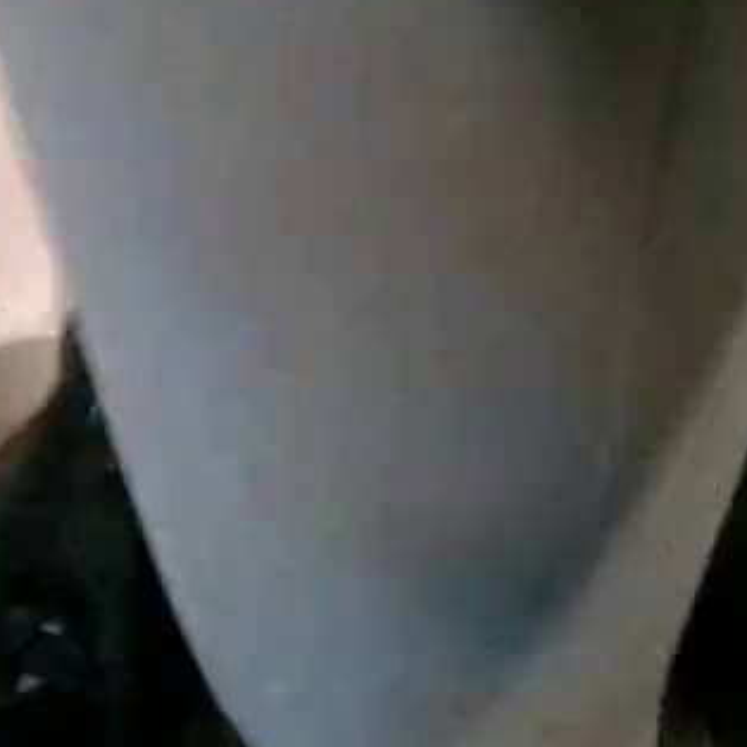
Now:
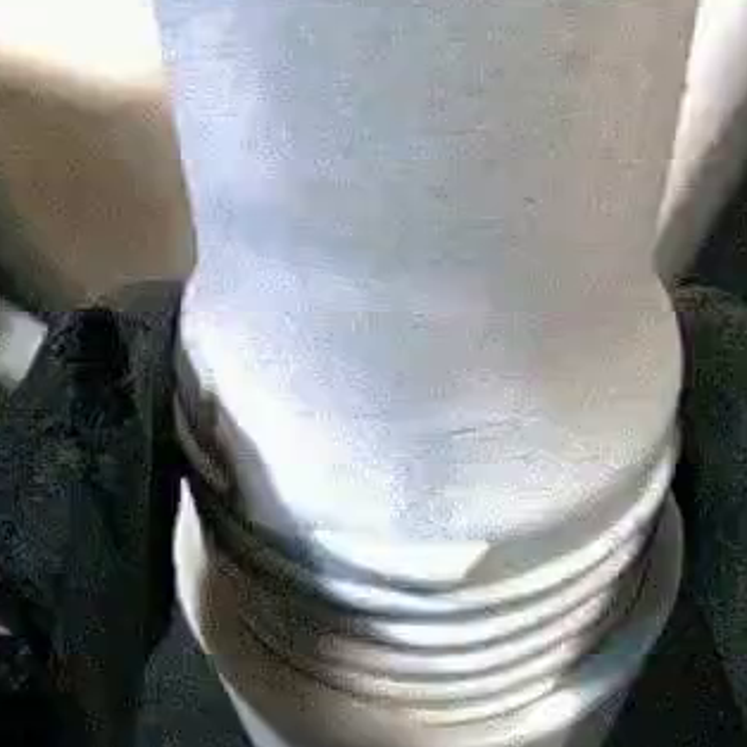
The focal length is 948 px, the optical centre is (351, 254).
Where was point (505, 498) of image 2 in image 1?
out of view
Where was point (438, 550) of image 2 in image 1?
out of view
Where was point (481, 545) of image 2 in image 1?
out of view
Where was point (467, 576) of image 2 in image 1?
out of view
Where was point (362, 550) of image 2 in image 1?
out of view
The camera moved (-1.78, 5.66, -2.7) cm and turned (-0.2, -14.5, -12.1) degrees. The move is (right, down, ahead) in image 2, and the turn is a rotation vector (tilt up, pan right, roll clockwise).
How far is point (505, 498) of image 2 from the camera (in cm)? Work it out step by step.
In image 1: out of view, so can't triangulate
Depth ≈ 7.6 cm
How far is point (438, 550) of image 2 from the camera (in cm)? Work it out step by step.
In image 1: out of view, so can't triangulate
Depth ≈ 7.6 cm
